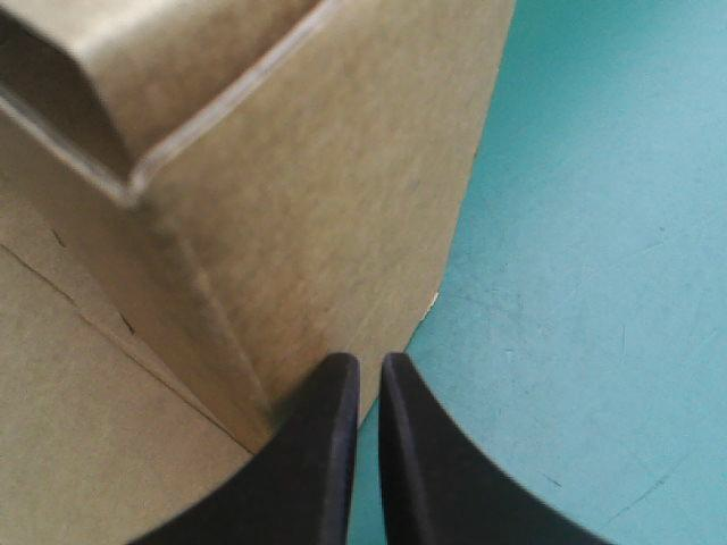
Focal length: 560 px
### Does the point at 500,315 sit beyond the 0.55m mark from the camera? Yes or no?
no

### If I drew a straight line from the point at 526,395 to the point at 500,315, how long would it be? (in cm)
That's roughly 3cm.

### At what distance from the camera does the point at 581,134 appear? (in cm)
Close to 27cm.

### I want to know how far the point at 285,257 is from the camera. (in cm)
I'd estimate 8cm.

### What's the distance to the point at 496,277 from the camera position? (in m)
Looks like 0.24m.

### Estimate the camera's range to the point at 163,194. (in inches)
I'd say 2in.

